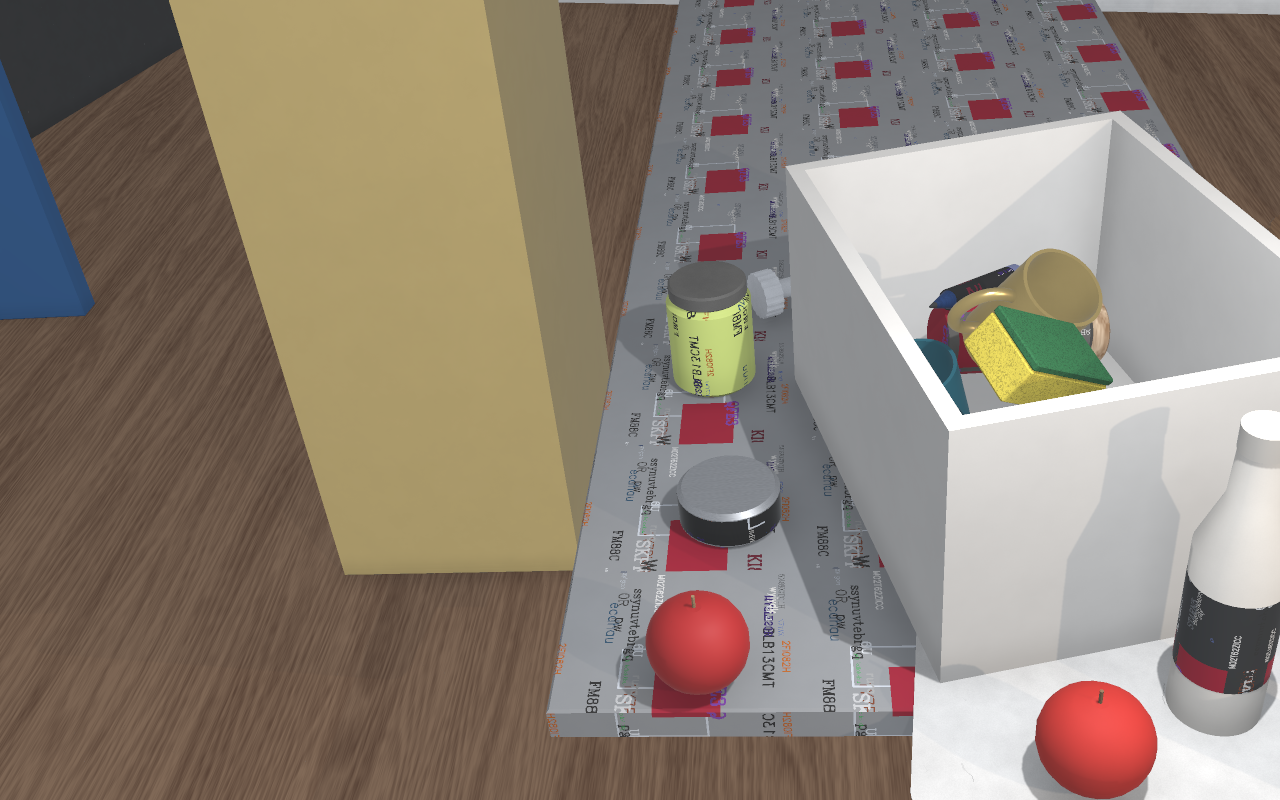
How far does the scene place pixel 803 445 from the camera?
3.870 ft

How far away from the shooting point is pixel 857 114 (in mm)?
1756

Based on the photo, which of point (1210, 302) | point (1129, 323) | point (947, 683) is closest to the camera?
point (947, 683)

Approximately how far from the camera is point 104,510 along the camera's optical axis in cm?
258.9

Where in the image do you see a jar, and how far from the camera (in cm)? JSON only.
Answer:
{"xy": [710, 328], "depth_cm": 120.5}

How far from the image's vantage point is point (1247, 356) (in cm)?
100.1

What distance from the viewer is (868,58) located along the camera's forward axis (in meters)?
1.91

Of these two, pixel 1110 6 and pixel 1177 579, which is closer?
pixel 1177 579

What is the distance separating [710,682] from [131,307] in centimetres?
271.3

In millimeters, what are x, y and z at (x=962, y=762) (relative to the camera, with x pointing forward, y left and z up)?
(878, -213, -239)

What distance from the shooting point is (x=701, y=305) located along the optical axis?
1.20 metres

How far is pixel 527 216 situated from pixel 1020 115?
70.7 cm

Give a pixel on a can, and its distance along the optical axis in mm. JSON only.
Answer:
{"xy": [729, 501], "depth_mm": 1071}

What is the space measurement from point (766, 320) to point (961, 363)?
0.30 metres

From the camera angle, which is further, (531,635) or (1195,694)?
(531,635)

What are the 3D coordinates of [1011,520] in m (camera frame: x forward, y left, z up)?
(0.861, -0.240, -0.078)

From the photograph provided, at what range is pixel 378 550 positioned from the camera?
2.31m

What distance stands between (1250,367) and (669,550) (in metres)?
0.46

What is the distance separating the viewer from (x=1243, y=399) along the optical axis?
2.742 feet
